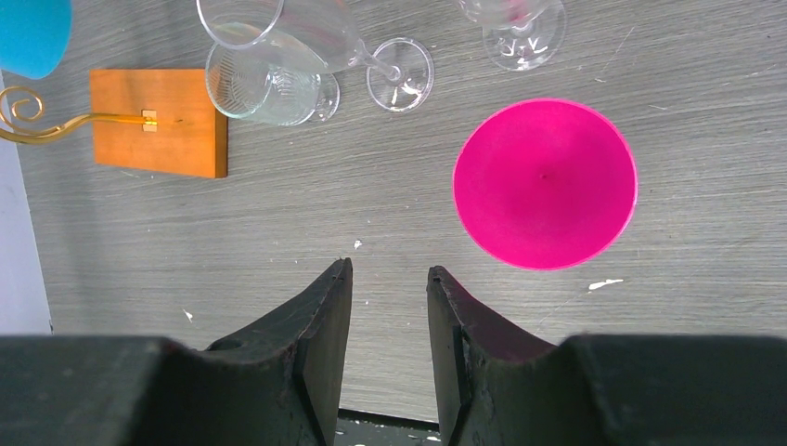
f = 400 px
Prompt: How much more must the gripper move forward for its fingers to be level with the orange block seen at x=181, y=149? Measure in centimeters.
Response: 28.3 cm

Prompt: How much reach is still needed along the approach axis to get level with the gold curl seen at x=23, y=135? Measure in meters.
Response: 0.215 m

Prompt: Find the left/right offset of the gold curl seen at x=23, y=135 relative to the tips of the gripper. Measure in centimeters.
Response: left: 34.4 cm

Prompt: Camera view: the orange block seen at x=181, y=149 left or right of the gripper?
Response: left

